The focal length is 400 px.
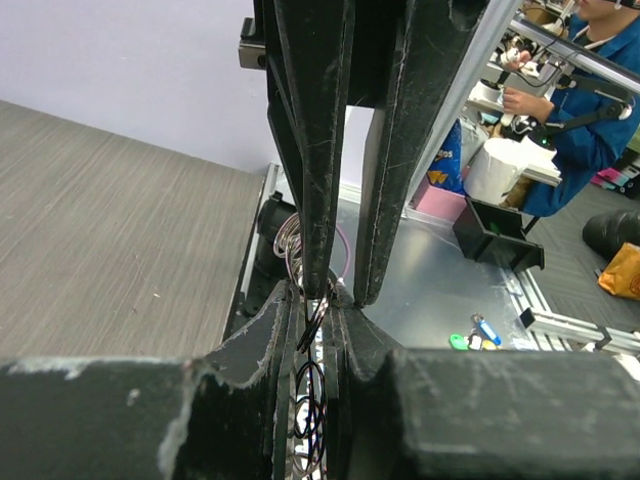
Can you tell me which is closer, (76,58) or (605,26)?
(76,58)

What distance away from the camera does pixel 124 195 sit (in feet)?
2.10

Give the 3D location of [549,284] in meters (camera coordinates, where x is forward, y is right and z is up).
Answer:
(2.380, 1.373, -0.264)

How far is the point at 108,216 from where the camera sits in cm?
59.7

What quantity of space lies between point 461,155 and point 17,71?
0.86 metres

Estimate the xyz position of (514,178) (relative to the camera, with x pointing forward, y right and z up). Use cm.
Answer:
(82.7, 40.3, 12.7)

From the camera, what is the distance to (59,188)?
0.61m

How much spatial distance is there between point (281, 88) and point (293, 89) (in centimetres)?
4.2

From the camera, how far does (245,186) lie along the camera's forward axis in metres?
0.76

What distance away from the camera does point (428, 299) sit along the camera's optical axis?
27.17 inches

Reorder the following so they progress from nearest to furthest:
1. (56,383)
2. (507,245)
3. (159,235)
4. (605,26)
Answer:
1. (56,383)
2. (159,235)
3. (507,245)
4. (605,26)

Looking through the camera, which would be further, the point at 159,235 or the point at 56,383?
the point at 159,235

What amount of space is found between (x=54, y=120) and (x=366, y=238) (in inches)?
32.27

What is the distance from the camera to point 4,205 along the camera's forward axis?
0.55 meters

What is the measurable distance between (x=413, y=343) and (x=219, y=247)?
0.33 meters

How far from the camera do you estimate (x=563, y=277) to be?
2.50 meters

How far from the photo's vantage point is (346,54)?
93 millimetres

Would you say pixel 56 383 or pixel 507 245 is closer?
pixel 56 383

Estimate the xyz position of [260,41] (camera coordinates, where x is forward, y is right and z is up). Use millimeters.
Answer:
(144, -21, 71)

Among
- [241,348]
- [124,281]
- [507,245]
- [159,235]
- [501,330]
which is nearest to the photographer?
[241,348]

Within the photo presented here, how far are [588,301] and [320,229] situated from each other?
110.75 inches

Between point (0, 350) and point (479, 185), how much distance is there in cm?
82.8

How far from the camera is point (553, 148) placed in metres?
1.27
